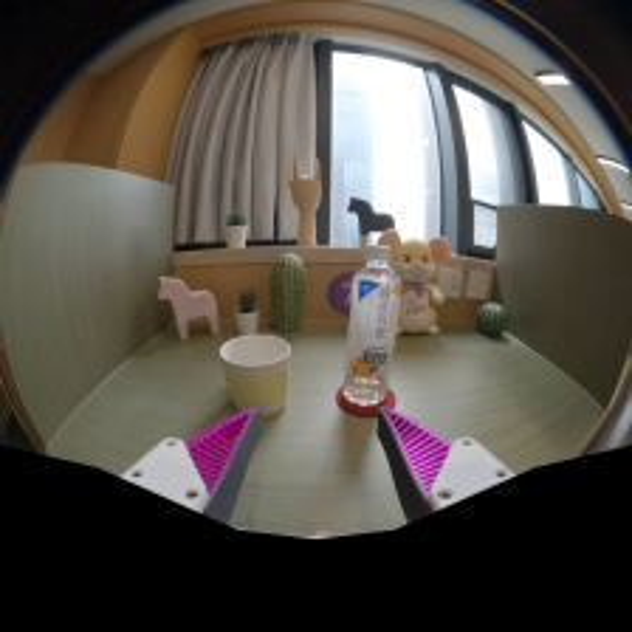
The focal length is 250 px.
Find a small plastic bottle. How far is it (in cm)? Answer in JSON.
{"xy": [376, 292], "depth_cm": 27.6}
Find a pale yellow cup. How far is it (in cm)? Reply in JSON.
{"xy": [255, 368], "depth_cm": 27.4}
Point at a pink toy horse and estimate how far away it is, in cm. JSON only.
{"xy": [184, 303], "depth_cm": 51.4}
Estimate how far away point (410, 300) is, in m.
0.574
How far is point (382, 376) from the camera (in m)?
0.313
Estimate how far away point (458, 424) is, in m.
0.276
